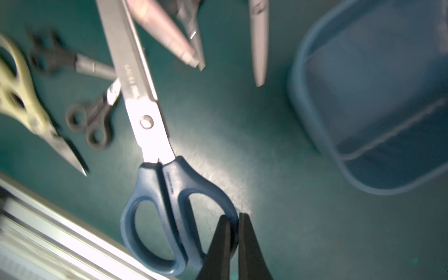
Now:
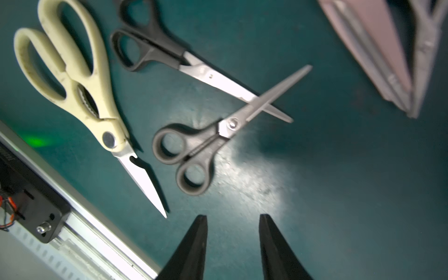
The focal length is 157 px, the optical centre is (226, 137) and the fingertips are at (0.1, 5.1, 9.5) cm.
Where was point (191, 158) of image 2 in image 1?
[92, 122]
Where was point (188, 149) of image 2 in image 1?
[89, 116]
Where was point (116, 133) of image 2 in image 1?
[39, 118]
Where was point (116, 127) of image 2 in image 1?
[39, 113]
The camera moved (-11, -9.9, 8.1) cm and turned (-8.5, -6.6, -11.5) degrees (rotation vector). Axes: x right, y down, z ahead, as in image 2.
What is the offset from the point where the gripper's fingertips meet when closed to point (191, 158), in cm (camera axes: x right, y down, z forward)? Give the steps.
Same point in image 1: (92, 122)
Lens distortion: small
Corrected for the turn = (92, 122) rotated by (8.5, 6.6, 11.5) degrees = (124, 77)
Shift in y = 77 - 158 = -81 px
Pixels from centre = 77 - 137 = -60 px
Depth = (focal length · move down - pixels from centre · move ahead) / shift = (157 · (-9.9) - (-60) · 8.1) / (-81) = (-1554.3 - (-486)) / (-81) = -1068.3 / (-81) = 13.2 cm
Right of the camera ≈ -2.9 cm
Down from the camera ≈ 1.6 cm
Offset = (right, down, depth) - fingertips = (-2.9, 1.6, 13.2) - (0.1, 5.1, 9.5) = (-3.0, -3.5, 3.7) cm
Between the fingers? no
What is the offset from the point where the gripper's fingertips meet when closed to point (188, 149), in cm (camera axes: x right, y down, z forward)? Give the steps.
Same point in image 1: (89, 116)
Lens distortion: small
Corrected for the turn = (89, 116) rotated by (8.5, 6.6, 11.5) degrees = (122, 70)
Shift in y = 70 - 149 = -79 px
Pixels from centre = 70 - 137 = -67 px
Depth = (focal length · move down - pixels from centre · move ahead) / shift = (157 · (-9.9) - (-67) · 8.1) / (-79) = (-1554.3 - (-542.7)) / (-79) = -1011.6 / (-79) = 12.8 cm
Right of the camera = (x - centre x) · depth / focal length = (188 - 226) · 12.8 / 157 = -3.1 cm
Down from the camera = (y - centre y) · depth / focal length = (149 - 137) · 12.8 / 157 = 1.0 cm
Offset = (right, down, depth) - fingertips = (-3.1, 1.0, 12.8) - (0.1, 5.1, 9.5) = (-3.2, -4.1, 3.3) cm
Between the fingers? no
